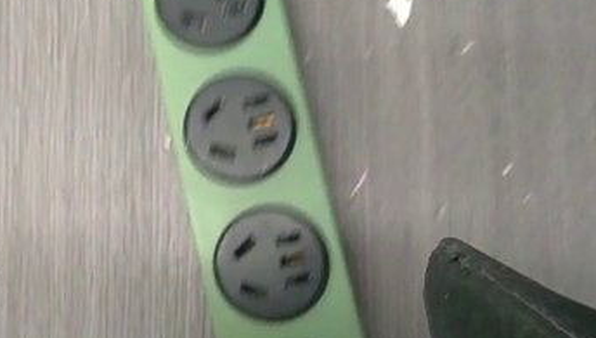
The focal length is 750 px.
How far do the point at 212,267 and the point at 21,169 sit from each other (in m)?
0.09

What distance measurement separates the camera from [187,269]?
26.6 centimetres

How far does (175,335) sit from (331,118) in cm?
9.5

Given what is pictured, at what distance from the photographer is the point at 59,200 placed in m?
0.27

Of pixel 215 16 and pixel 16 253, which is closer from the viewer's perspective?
pixel 215 16

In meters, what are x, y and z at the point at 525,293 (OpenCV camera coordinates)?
(0.033, 0.018, 0.114)

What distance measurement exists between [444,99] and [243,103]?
0.07 m

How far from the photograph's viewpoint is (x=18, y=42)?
0.904 feet

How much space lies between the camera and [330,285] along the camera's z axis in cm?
23.6

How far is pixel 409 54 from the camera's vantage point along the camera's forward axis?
10.67 inches

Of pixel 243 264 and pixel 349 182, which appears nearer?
pixel 243 264

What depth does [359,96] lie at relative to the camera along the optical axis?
270 millimetres

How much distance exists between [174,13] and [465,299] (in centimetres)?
15.2

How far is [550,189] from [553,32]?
5.5 centimetres

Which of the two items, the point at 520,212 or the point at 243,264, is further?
the point at 520,212

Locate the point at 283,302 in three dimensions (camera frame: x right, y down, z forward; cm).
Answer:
(-0.5, 4.1, 23.4)

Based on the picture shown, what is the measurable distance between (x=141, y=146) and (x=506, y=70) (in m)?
0.13

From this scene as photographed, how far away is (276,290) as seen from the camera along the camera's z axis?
0.23 meters

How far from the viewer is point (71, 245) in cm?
26.8

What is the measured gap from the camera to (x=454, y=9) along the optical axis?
27.2 centimetres

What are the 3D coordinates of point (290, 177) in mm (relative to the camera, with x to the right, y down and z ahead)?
(-3, 3, 239)
